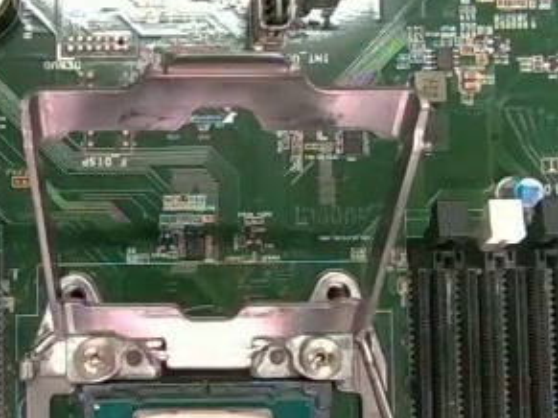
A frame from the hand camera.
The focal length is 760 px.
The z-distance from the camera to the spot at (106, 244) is 16.0 cm.
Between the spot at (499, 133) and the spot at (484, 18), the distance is 2.6 cm.
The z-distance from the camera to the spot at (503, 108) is 17.4 cm.
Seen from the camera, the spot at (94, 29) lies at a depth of 16.2 cm.
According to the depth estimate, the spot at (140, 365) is 15.5 cm from the camera.
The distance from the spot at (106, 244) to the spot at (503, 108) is 9.1 cm.
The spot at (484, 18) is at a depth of 17.5 cm.
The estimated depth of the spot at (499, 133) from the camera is 17.4 cm.
